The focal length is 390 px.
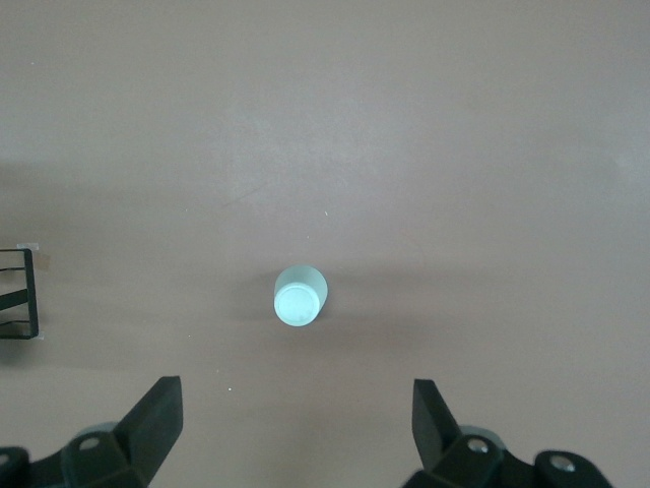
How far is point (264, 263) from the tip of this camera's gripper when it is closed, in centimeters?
41.2

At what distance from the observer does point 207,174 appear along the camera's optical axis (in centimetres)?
55.1

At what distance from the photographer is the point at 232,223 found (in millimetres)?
559

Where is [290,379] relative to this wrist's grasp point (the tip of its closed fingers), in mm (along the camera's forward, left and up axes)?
(422, 44, -140)

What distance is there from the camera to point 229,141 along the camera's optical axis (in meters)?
0.546

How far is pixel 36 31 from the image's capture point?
0.529 m

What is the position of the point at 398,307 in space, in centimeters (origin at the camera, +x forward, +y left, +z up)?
(57.3, -10.4, -9.0)

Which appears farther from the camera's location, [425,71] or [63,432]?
[63,432]

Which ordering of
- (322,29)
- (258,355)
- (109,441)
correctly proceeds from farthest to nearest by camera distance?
(258,355) → (322,29) → (109,441)

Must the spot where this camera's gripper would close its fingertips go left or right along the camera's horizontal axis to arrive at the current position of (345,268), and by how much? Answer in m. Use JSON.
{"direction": "right", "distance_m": 0.037}

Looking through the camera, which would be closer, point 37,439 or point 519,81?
point 519,81

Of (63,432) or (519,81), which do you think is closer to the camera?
(519,81)

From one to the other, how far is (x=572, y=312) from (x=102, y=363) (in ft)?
2.302

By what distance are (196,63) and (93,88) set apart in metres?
0.147

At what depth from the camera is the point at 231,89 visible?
53.8cm

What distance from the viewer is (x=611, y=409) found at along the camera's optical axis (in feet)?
1.937

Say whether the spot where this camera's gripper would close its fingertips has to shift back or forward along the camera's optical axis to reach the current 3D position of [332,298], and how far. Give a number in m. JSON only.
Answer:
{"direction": "forward", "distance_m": 0.408}

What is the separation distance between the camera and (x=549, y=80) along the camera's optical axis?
1.762ft

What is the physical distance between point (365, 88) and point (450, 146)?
143 mm

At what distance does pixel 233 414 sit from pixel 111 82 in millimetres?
507

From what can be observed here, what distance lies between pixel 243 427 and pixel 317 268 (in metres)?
0.269

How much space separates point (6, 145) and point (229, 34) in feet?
1.147

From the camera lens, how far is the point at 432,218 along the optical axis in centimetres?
55.8

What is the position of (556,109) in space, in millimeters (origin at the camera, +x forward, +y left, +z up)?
(541, -318, 189)

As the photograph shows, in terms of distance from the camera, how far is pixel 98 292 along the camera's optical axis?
57.0 centimetres

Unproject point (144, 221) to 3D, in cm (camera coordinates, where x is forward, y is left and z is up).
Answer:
(55.9, 26.1, 3.5)

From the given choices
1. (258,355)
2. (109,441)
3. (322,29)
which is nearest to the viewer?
(109,441)
